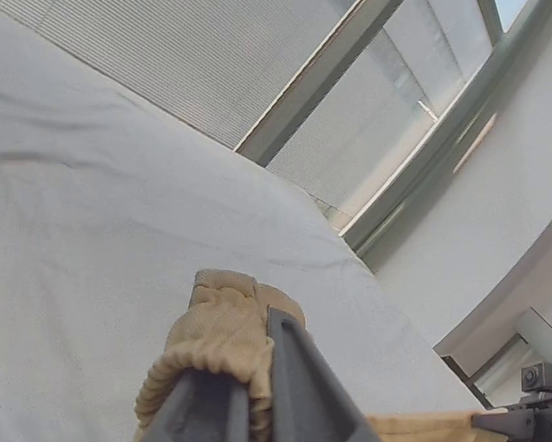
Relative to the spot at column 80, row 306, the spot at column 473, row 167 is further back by 1662 millimetres.
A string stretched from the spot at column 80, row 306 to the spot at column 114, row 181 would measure 290 millimetres.
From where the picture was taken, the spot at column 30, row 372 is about 258 millimetres away.
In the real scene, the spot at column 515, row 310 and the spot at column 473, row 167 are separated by 1114 millimetres, point to point.
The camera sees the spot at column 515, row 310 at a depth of 2221 millimetres.
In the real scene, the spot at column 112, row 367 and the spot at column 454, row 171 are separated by 2224 millimetres, point to point.
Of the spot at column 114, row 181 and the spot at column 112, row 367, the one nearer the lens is the spot at column 112, row 367.
